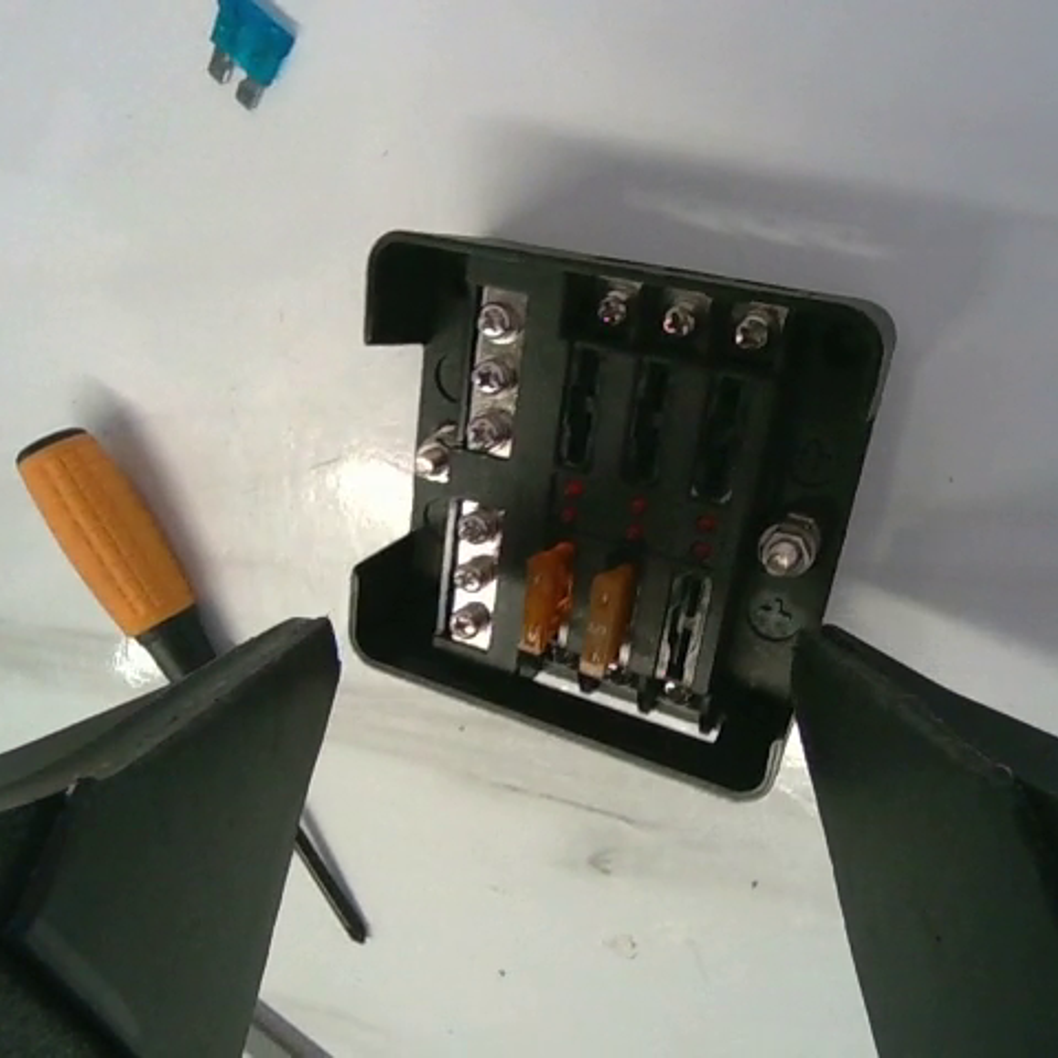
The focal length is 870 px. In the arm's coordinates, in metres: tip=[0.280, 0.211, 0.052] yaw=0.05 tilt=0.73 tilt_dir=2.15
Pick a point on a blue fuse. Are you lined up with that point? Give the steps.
Blue fuse: pixel (261, 42)
Spot straight below the gripper: (573, 618)
Offset right in the picture ≈ -0.084 m
Offset up in the picture ≈ 0.109 m
Picture right, in the arm's axes = (cos(yaw), sin(yaw)) = (cos(0.05), sin(0.05)) = (0.999, 0.050)
Picture up, in the arm's axes = (-sin(yaw), cos(yaw)) = (-0.050, 0.999)
Move = offset right × picture right + offset up × picture up = -0.084 × (0.999, 0.050) + 0.109 × (-0.050, 0.999) = (-0.089, 0.105) m
New position = tip + move = (0.280, 0.211) + (-0.089, 0.105) = (0.191, 0.316) m
Length of the move = √((-0.089)² + 0.105²) = 0.138 m
Lined up (within 0.02 m)? 0.138 ≥ 0.02, so no
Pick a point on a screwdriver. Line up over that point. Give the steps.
Screwdriver: pixel (100, 519)
Spot straight below the gripper: (573, 618)
Offset right in the picture ≈ -0.138 m
Offset up in the picture ≈ 0.003 m
Picture right, in the arm's axes = (cos(yaw), sin(yaw)) = (cos(0.05), sin(0.05)) = (0.999, 0.050)
Picture up, in the arm's axes = (-sin(yaw), cos(yaw)) = (-0.050, 0.999)
Move = offset right × picture right + offset up × picture up = -0.138 × (0.999, 0.050) + 0.003 × (-0.050, 0.999) = (-0.138, -0.004) m
New position = tip + move = (0.280, 0.211) + (-0.138, -0.004) = (0.142, 0.207) m
Length of the move = √((-0.138)² + (-0.004)²) = 0.138 m
Lined up before moving (within 0.02 m)? 0.138 ≥ 0.02, so no
